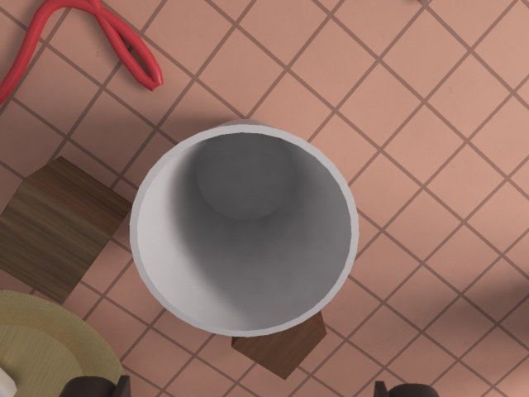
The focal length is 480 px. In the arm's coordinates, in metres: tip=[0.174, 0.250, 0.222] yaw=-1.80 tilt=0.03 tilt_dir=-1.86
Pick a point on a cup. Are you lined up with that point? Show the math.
Cup: at (244, 230)
Spot straight below the gripper: (249, 182)
Error right in the picture ~ -0.002 m
Error up in the picture ~ -0.025 m
Picture right, in the arm's axes = (cos(yaw), sin(yaw)) = (cos(-1.80), sin(-1.80)) = (-0.227, -0.974)
Picture up, in the arm's axes = (-sin(yaw), cos(yaw)) = (0.974, -0.227)
Move = error right * picture right + error up * picture up = -0.002 * (-0.227, -0.974) + (-0.025) * (0.974, -0.227) = (-0.024, 0.008) m
New position = tip + move = (0.174, 0.250) + (-0.024, 0.008) = (0.150, 0.258) m
Length of the move = sqrt((-0.024)**2 + 0.008**2) = 0.025 m
Lined up (within 0.02 m)? 0.025 >= 0.02, so no
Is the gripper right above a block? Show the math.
Block: at (58, 227)
Spot straight below the gripper: (249, 182)
Error right in the picture ~ -0.096 m
Error up in the picture ~ -0.011 m
Picture right, in the arm's axes = (cos(yaw), sin(yaw)) = (cos(-1.80), sin(-1.80)) = (-0.227, -0.974)
Picture up, in the arm's axes = (-sin(yaw), cos(yaw)) = (0.974, -0.227)
Move = error right * picture right + error up * picture up = -0.096 * (-0.227, -0.974) + (-0.011) * (0.974, -0.227) = (0.011, 0.096) m
New position = tip + move = (0.174, 0.250) + (0.011, 0.096) = (0.185, 0.346) m
Length of the move = sqrt(0.011**2 + 0.096**2) = 0.097 m
Lined up (within 0.02 m)? 0.097 >= 0.02, so no
